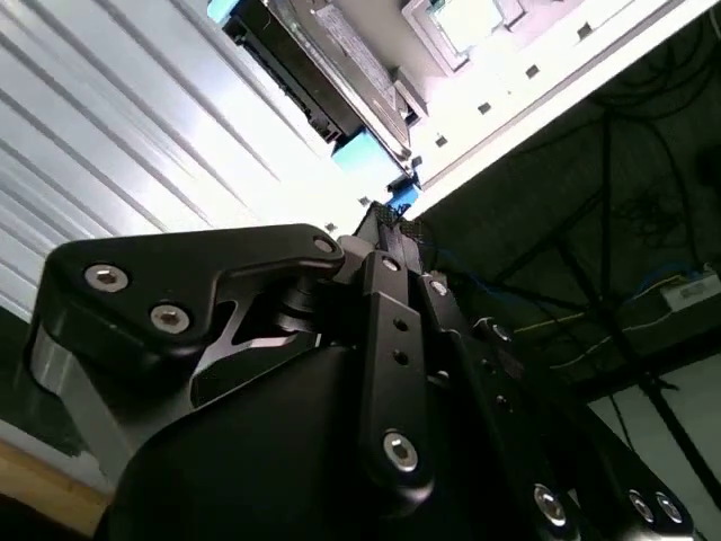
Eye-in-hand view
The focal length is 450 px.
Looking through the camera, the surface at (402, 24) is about 293 mm away.
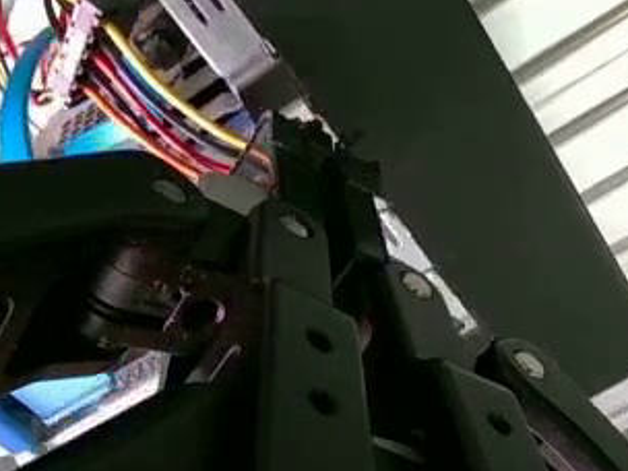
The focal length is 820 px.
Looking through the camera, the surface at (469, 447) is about 89 mm away.
